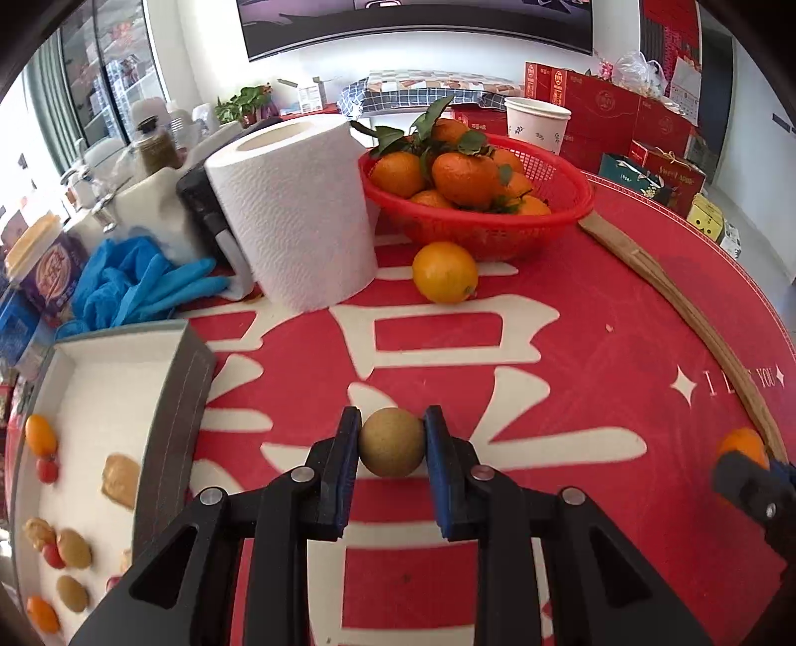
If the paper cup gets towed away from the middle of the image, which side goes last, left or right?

left

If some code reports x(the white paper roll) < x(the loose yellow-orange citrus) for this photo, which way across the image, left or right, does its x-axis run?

right

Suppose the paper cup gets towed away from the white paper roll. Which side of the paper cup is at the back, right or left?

left

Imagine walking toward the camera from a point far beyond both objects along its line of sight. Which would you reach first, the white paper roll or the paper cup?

the paper cup

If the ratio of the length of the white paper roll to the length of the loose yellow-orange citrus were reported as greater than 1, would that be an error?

no

